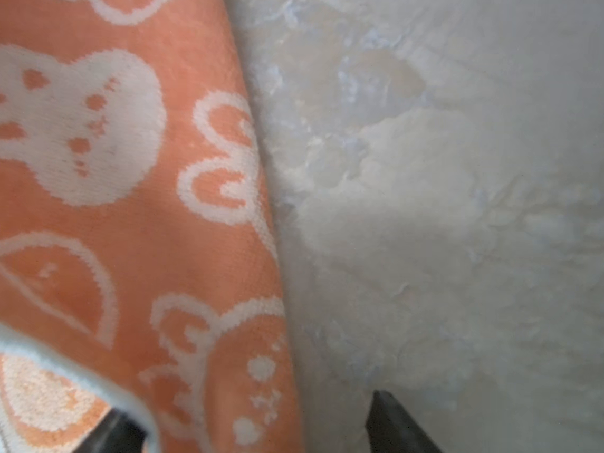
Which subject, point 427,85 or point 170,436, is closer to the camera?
point 170,436

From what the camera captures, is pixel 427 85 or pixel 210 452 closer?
pixel 210 452

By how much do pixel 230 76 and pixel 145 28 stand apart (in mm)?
35

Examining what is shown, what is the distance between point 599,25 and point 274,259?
0.12 metres

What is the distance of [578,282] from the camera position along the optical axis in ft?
0.36

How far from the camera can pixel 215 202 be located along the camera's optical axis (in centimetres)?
10.8

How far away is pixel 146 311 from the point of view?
104mm

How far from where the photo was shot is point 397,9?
0.12m

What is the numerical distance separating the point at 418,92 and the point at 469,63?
1.7 centimetres

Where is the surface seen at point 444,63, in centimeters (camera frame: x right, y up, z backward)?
(4.4, 4.8, -11.8)

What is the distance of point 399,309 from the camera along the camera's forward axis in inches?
4.41

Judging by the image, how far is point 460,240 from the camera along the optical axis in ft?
0.37

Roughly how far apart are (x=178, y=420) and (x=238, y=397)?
0.02m

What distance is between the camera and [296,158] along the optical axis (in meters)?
0.12

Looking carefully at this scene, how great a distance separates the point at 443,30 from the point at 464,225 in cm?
5.9

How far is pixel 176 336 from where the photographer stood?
4.05 inches

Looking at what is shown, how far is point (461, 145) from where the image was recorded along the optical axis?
115 mm

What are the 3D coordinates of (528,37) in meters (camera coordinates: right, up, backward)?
(0.068, 0.054, -0.117)

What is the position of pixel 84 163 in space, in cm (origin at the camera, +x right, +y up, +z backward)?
(-7.4, 2.0, -11.1)
